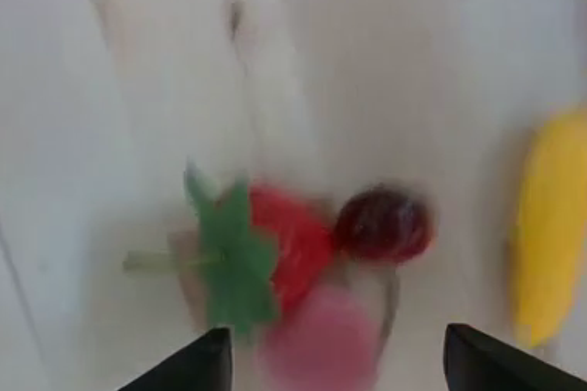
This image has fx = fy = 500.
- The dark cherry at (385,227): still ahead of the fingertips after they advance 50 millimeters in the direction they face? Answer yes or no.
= no
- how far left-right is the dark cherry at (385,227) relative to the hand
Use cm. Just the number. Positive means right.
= 1.3
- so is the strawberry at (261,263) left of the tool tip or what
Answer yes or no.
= yes
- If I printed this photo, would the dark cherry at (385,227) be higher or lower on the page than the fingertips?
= higher
